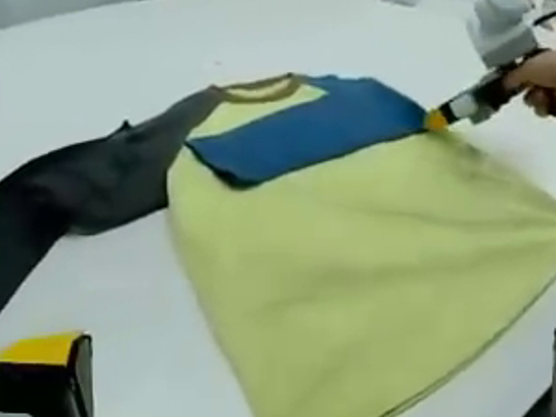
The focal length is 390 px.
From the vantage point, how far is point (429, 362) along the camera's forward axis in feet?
0.75

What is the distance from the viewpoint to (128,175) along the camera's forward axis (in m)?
0.35

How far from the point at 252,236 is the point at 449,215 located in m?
0.18

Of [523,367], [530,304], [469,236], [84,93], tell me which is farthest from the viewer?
[84,93]

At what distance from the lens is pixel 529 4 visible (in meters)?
0.29

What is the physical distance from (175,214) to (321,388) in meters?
0.18

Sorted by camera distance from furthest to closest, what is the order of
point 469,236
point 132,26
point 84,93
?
point 132,26
point 84,93
point 469,236

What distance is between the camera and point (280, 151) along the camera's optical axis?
0.39 m

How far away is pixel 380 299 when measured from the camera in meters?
0.27

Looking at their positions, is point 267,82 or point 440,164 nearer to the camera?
point 440,164

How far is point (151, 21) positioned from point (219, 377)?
2.608ft

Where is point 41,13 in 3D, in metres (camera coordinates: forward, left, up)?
(2.002, 1.596, 1.189)

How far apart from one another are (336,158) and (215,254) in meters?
0.17

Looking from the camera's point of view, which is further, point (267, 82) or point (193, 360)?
point (267, 82)

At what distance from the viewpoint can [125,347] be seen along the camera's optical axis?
231 mm

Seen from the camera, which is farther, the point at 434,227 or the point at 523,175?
the point at 523,175

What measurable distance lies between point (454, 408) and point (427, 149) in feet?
0.96

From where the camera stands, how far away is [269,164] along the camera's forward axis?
14.74 inches

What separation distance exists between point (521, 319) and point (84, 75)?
64.3 cm

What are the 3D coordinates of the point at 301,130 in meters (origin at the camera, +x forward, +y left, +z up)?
(0.424, -0.025, 0.085)

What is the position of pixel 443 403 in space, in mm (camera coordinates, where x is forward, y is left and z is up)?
(206, -97, -123)

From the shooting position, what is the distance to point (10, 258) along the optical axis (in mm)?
270

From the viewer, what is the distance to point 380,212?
33.4cm
